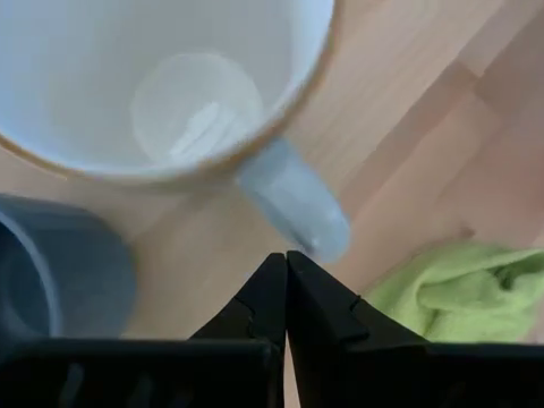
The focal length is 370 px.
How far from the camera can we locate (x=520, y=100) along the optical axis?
378 millimetres

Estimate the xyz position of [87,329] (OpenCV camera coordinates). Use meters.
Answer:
(-0.062, 0.042, 0.119)

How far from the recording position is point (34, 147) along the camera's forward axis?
0.321 feet

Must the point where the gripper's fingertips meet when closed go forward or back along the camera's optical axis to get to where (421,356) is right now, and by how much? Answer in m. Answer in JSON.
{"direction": "back", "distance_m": 0.073}

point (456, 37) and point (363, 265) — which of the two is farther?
point (363, 265)

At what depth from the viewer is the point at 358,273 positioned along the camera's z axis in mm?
351

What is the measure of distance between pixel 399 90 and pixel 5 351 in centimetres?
25.0

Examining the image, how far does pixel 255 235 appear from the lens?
19.9 centimetres

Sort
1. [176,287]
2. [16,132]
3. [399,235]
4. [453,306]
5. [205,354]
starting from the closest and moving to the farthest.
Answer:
[205,354]
[16,132]
[176,287]
[453,306]
[399,235]

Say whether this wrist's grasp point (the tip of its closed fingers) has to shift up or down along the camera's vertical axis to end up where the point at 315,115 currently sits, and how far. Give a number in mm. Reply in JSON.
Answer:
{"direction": "up", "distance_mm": 70}

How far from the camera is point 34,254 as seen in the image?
0.335 feet

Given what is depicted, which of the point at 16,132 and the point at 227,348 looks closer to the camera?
the point at 227,348

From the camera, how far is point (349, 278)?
35.0 cm

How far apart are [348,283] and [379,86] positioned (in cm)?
19.8

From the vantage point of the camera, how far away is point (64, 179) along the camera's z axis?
0.196 metres

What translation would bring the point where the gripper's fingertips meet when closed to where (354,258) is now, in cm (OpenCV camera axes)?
(7.3, 3.2, 24.2)

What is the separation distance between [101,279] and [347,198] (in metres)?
0.260

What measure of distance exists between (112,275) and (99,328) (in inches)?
1.13

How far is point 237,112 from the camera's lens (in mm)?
200

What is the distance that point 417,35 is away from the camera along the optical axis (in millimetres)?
217

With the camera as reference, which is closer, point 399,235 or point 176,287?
point 176,287

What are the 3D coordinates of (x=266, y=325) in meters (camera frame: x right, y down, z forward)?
(-0.001, 0.021, 0.063)

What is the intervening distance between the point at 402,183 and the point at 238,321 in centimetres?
32.8

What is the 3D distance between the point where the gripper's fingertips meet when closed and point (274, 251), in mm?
89

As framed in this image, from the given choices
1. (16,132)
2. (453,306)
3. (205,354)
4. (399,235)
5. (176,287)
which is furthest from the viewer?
(399,235)

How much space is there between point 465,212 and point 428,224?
3.8 centimetres

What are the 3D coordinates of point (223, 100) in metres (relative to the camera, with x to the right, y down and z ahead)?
(-0.026, -0.056, 0.199)
